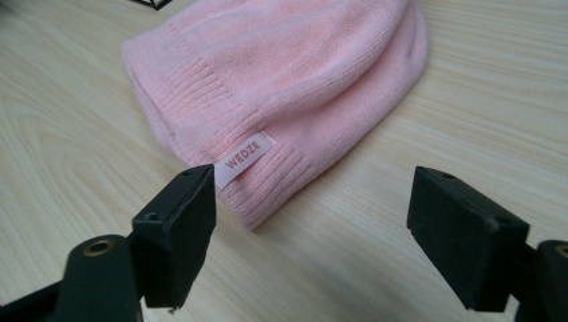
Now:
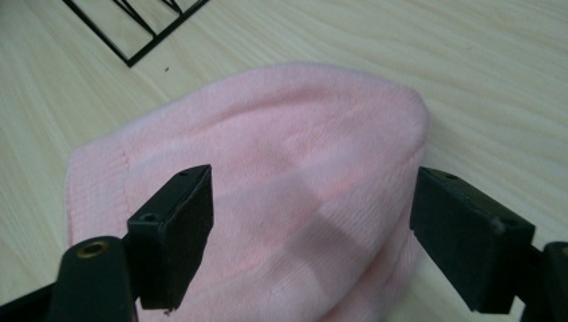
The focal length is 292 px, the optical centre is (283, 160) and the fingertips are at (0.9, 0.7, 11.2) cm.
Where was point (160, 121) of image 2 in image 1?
[206, 3]
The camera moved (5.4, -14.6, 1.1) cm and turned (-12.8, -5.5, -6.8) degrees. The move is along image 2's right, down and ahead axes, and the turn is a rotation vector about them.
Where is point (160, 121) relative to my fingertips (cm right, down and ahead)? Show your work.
Same point in image 1: (206, 3)
Lens distortion: small
With the camera's turn undone = (206, 3) rotated by (12.8, 5.5, 6.8) degrees = (251, -98)
Disparity in y = -98 - 121 = -219 px
Pixels from centre = -98 - 160 = -258 px
Depth = (focal length · move down - pixels from centre · move ahead) / disparity = (292 · (-14.6) - (-258) · 1.1) / (-219) = (-4263.2 - (-283.8)) / (-219) = -3979.4 / (-219) = 18.2 cm
Right of the camera = (x - centre x) · depth / focal length = (160 - 283) · 18.2 / 292 = -7.7 cm
Down from the camera = (y - centre y) · depth / focal length = (121 - 160) · 18.2 / 292 = -2.4 cm
Offset = (right, down, depth) - fingertips = (-7.7, -2.4, 18.2) - (0.9, 0.7, 11.2) = (-8.6, -3.1, 7.0) cm
Between the fingers? no
